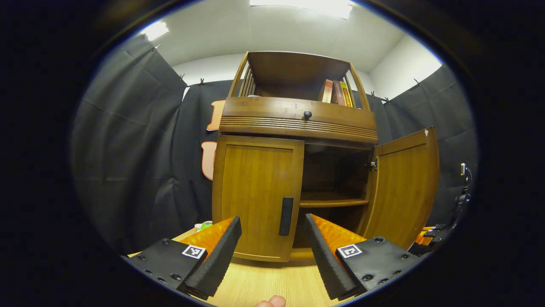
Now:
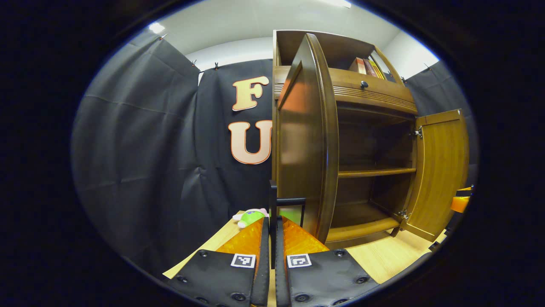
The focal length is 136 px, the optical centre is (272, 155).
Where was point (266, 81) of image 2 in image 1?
hidden
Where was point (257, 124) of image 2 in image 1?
hidden
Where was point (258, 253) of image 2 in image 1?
on the gripper
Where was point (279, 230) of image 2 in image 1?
on the gripper
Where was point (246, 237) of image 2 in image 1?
on the gripper
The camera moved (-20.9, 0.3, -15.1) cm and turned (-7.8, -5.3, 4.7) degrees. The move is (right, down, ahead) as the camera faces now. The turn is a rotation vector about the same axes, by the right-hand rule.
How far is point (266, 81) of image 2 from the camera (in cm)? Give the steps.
In image 1: hidden, so can't triangulate
Estimated depth ≈ 90.1 cm
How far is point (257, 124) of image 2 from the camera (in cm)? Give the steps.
In image 1: hidden, so can't triangulate
Estimated depth ≈ 90.3 cm
